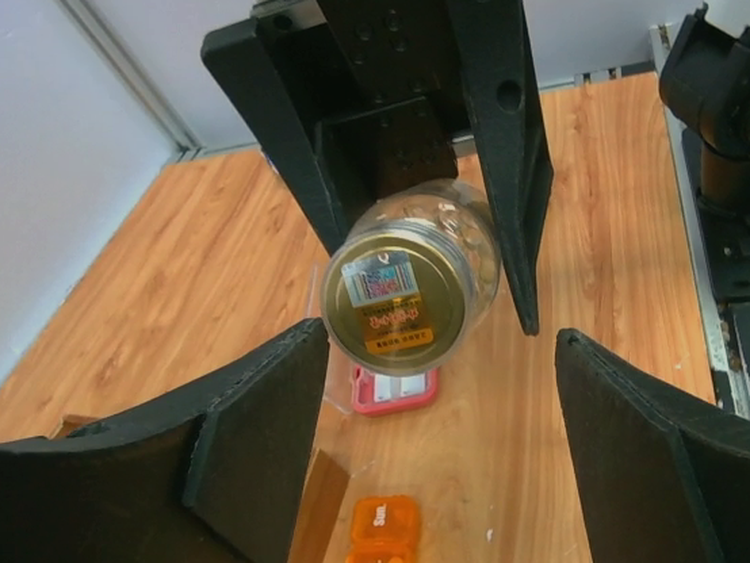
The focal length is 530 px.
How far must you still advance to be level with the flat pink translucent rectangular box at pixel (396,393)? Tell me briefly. 102 millimeters.
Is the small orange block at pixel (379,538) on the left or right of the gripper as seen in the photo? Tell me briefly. The answer is left.
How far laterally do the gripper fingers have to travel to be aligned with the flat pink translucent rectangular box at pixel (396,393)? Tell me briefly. It comes to 31 millimeters left.
